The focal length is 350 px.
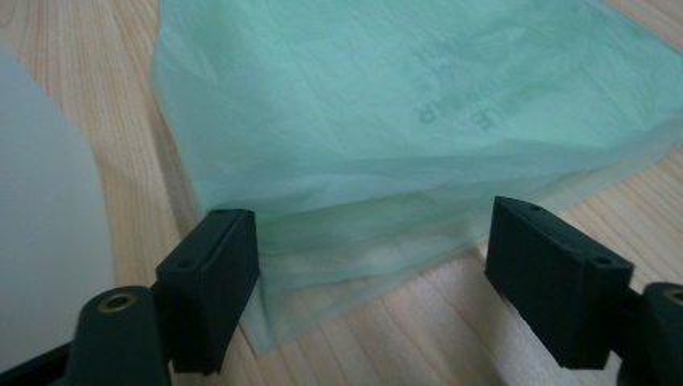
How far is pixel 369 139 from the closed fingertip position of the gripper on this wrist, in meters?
0.024

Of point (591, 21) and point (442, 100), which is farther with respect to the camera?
point (591, 21)

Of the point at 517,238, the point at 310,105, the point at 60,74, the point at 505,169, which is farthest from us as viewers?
the point at 60,74

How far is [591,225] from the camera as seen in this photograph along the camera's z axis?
0.110 metres

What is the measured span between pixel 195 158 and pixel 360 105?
59 mm

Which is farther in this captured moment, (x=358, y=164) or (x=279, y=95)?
(x=279, y=95)

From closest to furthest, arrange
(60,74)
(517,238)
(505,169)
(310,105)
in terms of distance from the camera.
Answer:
1. (517,238)
2. (505,169)
3. (310,105)
4. (60,74)

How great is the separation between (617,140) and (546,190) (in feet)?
0.181

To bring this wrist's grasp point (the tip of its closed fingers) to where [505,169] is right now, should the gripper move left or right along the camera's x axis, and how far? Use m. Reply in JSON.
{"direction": "right", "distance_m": 0.038}

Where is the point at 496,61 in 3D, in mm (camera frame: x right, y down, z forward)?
(63, -53, 140)

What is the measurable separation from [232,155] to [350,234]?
4.5 cm

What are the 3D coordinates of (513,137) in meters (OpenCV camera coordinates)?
(0.055, -0.018, 0.112)

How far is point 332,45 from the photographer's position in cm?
15.0

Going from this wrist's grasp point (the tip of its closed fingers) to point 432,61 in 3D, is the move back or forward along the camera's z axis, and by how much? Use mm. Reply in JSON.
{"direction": "forward", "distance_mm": 30}

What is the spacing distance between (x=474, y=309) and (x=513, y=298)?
1.7 centimetres

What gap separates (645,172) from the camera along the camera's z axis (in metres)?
0.121

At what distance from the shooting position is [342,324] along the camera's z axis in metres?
0.096

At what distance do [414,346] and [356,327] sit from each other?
16 millimetres

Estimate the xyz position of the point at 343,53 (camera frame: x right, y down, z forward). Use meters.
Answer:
(0.001, -0.058, 0.146)

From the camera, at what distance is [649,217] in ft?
0.367

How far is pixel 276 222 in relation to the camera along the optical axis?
9.4 cm

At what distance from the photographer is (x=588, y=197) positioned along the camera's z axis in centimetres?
11.1

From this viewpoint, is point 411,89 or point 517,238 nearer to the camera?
point 517,238

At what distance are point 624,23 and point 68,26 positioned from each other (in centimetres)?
26.0

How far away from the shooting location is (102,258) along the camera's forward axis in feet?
0.343

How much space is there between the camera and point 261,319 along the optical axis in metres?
0.087

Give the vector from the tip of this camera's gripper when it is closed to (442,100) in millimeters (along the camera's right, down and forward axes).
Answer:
(28, -40, 14)
